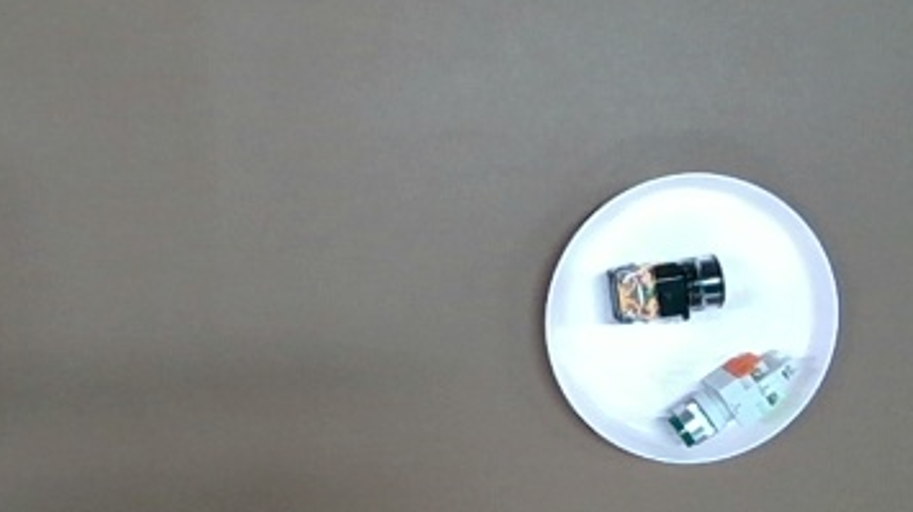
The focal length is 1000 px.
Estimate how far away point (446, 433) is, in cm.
65.8
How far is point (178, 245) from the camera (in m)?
0.646
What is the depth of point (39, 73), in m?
0.634
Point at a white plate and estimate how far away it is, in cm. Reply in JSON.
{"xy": [621, 374], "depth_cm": 64.7}
